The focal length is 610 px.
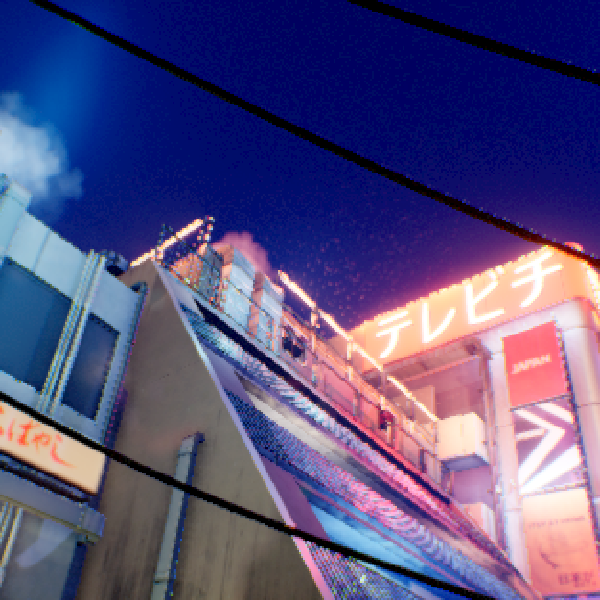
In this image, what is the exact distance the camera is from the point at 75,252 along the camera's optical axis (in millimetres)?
9342

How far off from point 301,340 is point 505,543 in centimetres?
1316

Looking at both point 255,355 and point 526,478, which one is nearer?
point 255,355

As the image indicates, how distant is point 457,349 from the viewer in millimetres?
33165

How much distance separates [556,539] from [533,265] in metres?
15.9

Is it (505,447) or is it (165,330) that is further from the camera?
(505,447)

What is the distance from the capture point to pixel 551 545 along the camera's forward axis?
83.0ft

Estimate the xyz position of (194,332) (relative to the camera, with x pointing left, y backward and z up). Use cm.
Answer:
(226, -1282, -74)

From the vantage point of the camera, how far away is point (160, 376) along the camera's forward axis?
11.9 metres

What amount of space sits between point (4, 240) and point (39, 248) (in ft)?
2.35

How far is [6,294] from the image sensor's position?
26.6 ft

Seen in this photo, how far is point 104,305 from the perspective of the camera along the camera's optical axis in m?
9.37

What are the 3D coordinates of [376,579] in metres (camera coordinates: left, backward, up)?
(-1.17, -8.98, -4.32)

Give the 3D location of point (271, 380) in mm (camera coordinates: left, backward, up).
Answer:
(765, -15155, -2072)

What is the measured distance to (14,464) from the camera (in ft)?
22.6

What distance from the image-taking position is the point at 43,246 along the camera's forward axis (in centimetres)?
887

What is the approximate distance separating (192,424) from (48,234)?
12.5 ft

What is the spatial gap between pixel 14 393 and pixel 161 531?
10.9 ft

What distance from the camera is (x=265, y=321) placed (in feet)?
64.1

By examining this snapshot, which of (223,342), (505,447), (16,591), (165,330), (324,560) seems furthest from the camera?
(505,447)

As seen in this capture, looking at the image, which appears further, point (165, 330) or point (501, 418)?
point (501, 418)

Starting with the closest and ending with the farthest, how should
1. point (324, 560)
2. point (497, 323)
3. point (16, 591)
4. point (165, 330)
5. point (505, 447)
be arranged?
point (16, 591), point (324, 560), point (165, 330), point (505, 447), point (497, 323)

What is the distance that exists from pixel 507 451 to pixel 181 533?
24897 mm
